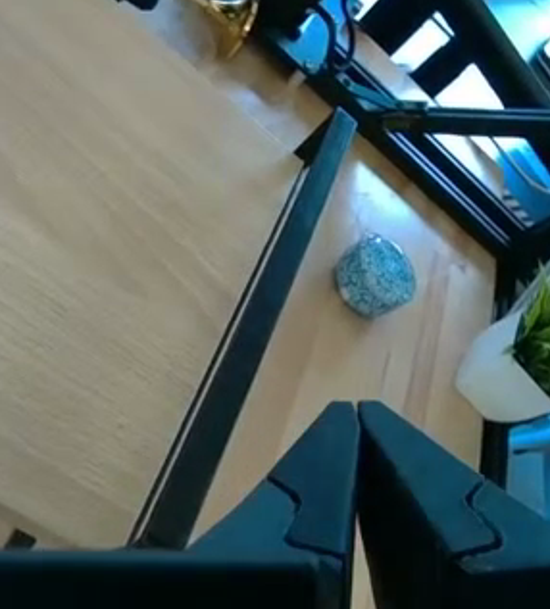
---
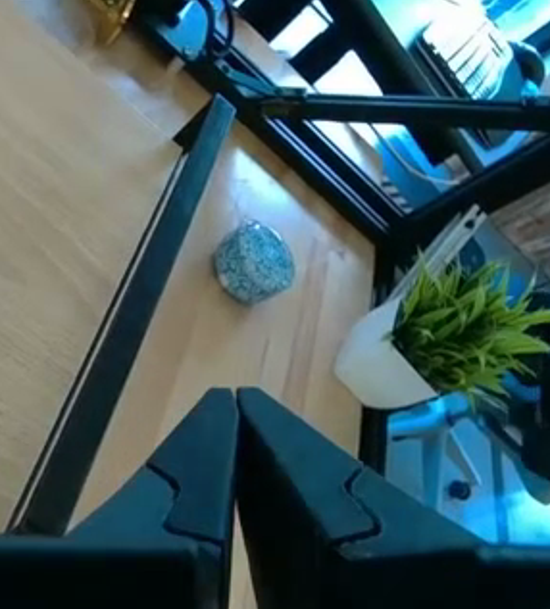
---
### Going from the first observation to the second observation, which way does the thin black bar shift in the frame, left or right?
left

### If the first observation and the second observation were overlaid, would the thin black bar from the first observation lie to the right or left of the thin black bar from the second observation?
right

